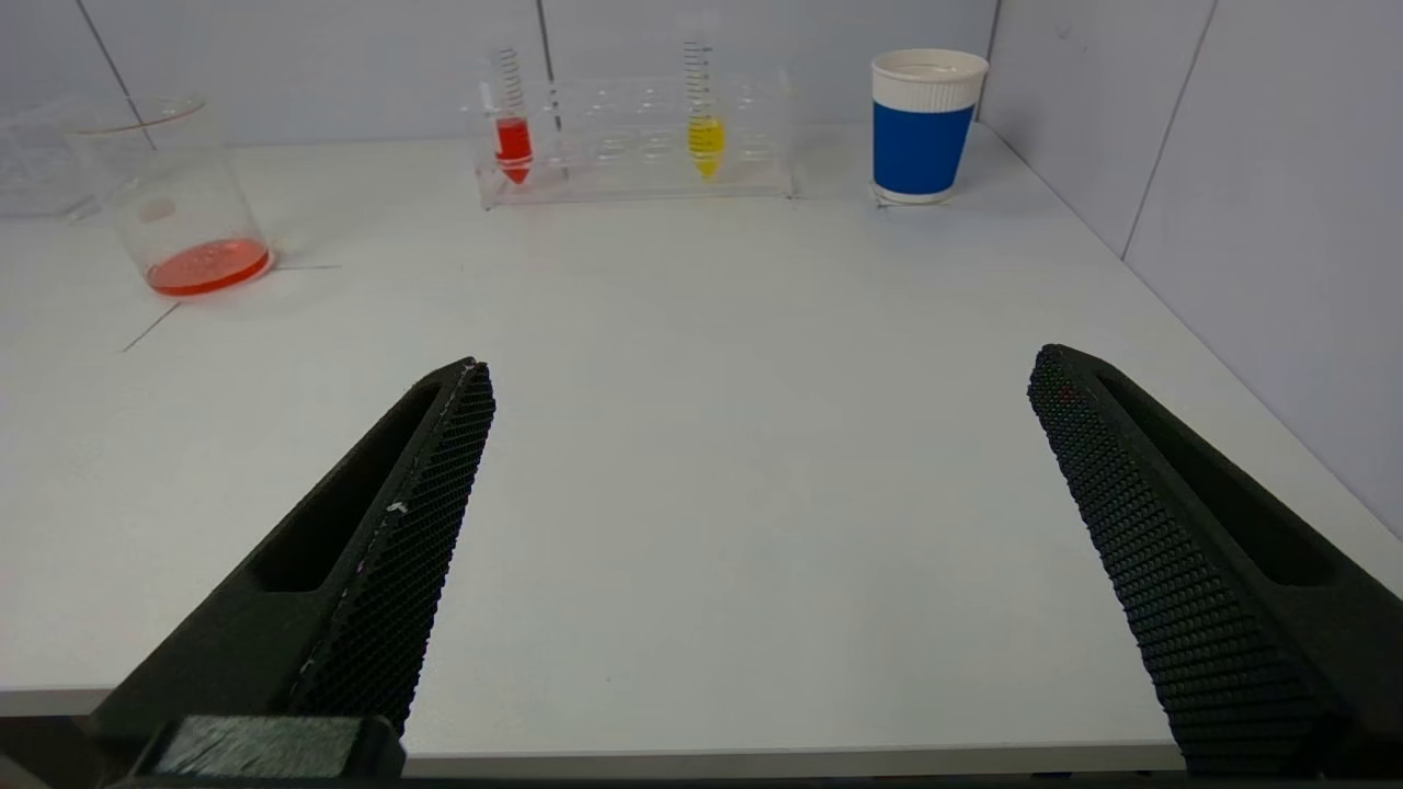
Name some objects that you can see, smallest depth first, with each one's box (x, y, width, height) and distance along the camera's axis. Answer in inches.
- clear plastic cup: [66, 96, 207, 202], 16.0 in
- blue paper cup: [871, 49, 118, 155], 18.4 in
- yellow liquid test tube: [684, 35, 42, 146], 20.3 in
- clear test tube rack: [466, 70, 328, 139], 25.4 in

